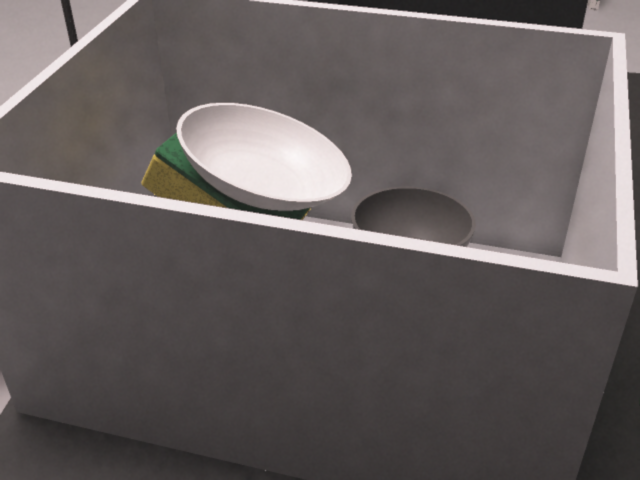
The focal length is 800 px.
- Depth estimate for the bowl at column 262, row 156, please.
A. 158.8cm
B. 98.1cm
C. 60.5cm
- C. 60.5cm
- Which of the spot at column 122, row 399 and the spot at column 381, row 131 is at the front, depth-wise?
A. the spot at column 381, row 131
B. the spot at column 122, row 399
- B. the spot at column 122, row 399
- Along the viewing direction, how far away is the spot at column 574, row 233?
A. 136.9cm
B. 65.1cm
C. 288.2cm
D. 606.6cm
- B. 65.1cm
